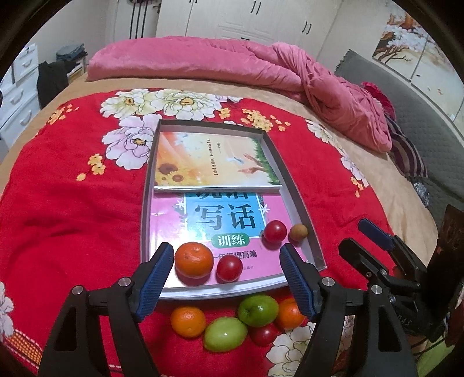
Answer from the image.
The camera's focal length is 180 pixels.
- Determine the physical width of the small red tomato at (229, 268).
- Approximately 1.1 inches
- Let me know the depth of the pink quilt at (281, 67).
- Approximately 24.2 inches
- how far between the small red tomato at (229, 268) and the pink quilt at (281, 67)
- Approximately 32.3 inches
